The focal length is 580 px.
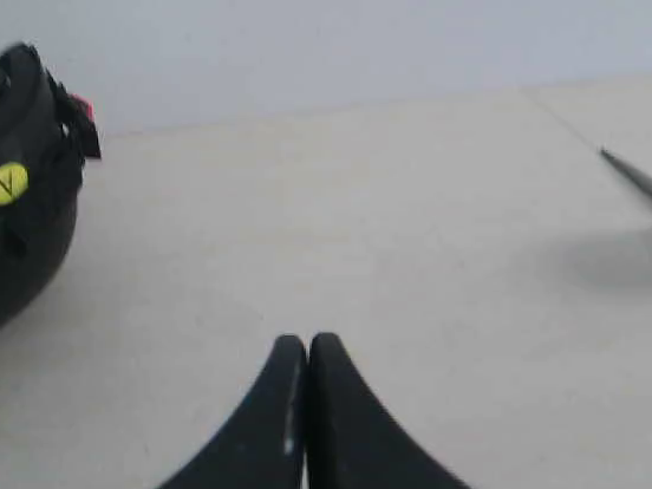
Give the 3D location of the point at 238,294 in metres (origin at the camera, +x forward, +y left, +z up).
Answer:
(0.407, 0.062, -0.035)

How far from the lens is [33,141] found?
320 mm

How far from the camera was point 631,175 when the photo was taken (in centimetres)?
50.8

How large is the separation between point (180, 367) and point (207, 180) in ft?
0.754

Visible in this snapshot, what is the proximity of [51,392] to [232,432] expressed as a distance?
1.016 ft

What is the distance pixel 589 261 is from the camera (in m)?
0.415

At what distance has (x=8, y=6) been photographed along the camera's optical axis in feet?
1.804

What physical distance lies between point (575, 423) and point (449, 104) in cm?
42.5

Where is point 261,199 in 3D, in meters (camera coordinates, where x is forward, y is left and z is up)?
(0.508, 0.057, 0.040)

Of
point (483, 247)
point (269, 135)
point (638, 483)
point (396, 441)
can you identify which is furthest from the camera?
point (269, 135)

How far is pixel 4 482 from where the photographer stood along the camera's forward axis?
299 mm

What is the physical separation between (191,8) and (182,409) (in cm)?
42.2

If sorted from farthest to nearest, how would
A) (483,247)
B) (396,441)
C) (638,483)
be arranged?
(483,247) → (638,483) → (396,441)

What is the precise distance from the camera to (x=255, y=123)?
0.641m

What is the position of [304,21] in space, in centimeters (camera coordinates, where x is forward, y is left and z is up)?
(61.2, 2.3, 23.7)

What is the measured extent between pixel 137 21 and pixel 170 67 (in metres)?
0.056

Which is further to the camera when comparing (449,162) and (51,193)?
(449,162)

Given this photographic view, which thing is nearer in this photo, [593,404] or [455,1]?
[593,404]

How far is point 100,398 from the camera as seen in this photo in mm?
340

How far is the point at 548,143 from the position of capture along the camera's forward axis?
22.14 inches

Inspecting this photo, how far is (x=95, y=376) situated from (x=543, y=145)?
0.440 metres

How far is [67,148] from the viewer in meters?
0.346

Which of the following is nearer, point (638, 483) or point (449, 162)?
point (638, 483)
